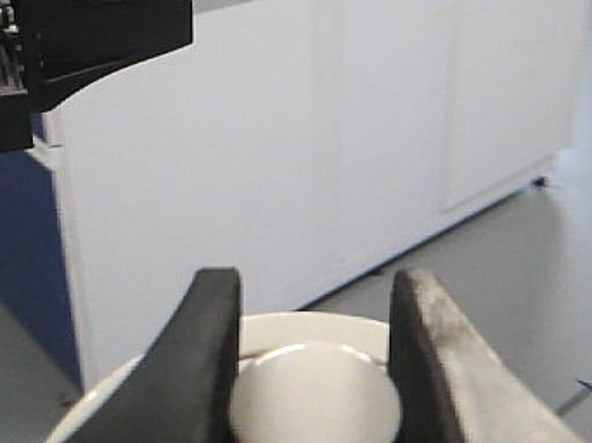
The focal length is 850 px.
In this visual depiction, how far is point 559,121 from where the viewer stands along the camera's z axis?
2155 millimetres

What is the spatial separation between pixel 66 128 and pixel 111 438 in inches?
45.44

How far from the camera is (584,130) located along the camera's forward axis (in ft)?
8.456

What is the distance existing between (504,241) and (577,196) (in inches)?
13.00

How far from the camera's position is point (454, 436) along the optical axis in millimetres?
85

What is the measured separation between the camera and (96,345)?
139.5 cm

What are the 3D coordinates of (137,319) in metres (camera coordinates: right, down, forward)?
(-0.256, 0.157, 1.430)

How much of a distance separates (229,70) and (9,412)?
69.8cm

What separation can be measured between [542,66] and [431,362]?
2.018 m

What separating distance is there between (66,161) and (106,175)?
0.224 feet

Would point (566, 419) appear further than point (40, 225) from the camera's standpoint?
Yes

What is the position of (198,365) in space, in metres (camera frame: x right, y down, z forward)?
(-0.010, 0.015, 0.092)

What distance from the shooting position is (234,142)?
1.404 m

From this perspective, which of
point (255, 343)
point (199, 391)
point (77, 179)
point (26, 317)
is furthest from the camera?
point (26, 317)

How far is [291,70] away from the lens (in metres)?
1.423

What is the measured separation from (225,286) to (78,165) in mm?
1153

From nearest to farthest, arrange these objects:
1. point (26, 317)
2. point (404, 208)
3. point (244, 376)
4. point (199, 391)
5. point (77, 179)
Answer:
1. point (199, 391)
2. point (244, 376)
3. point (77, 179)
4. point (26, 317)
5. point (404, 208)

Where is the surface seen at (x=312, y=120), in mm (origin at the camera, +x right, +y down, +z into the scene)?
(32, -181, 1511)

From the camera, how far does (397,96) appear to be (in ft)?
5.425

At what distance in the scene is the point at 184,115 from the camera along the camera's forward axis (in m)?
1.307

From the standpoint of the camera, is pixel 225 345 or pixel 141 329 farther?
pixel 141 329

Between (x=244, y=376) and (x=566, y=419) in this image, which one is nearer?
(x=244, y=376)

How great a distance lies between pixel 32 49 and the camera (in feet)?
1.030
